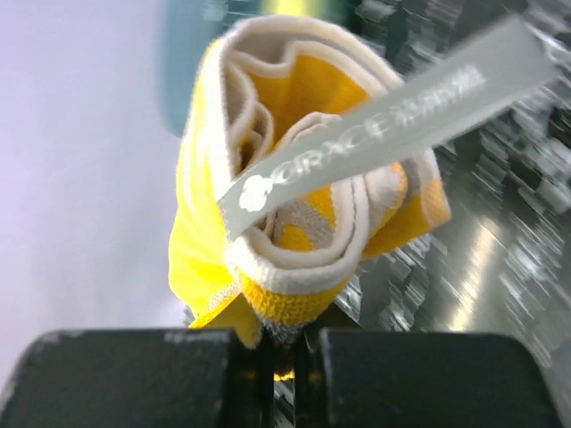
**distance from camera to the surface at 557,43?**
0.247 m.

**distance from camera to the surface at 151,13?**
0.541 m.

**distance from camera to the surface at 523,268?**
0.277 m.

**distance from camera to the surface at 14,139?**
0.492 m.

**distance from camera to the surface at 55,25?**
0.476 m.

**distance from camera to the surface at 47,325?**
0.611 m.

